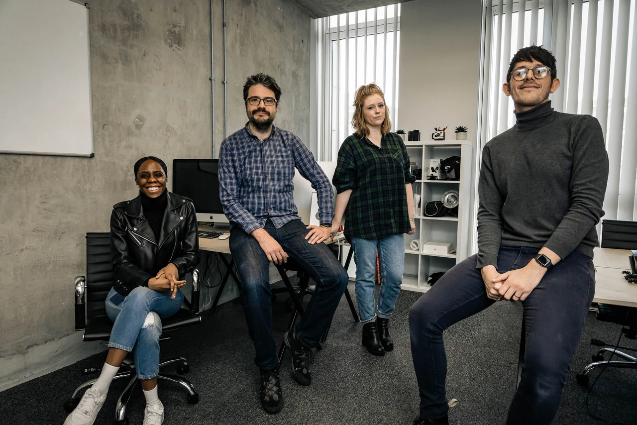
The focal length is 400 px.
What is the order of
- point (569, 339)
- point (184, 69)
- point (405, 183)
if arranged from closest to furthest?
1. point (569, 339)
2. point (405, 183)
3. point (184, 69)

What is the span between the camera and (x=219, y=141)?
3.64 metres

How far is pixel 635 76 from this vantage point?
12.0 feet

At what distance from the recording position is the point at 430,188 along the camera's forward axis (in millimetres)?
4336

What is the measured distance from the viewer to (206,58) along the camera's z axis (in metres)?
3.45

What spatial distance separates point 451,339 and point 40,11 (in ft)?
10.9

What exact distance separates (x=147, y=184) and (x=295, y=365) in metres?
1.30

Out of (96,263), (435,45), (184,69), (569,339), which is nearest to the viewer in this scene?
(569,339)

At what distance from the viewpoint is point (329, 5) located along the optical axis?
464 centimetres

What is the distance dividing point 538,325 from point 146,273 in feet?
5.77

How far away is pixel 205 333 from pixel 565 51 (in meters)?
4.24

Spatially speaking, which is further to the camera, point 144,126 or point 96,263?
point 144,126

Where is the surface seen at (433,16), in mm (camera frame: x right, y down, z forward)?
(1267, -2169, 4391)

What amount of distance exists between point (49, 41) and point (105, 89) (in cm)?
39

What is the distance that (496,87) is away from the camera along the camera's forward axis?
13.8 feet

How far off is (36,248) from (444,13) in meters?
4.34

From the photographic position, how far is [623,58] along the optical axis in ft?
12.1

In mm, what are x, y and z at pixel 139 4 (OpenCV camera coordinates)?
(-1267, -1471, 2814)

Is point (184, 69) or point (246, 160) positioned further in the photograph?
point (184, 69)

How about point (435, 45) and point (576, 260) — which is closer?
point (576, 260)

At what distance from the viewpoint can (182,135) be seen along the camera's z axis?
10.6 feet

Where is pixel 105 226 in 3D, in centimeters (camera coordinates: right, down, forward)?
(-144, 10, 269)

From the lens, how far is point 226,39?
3.65 meters
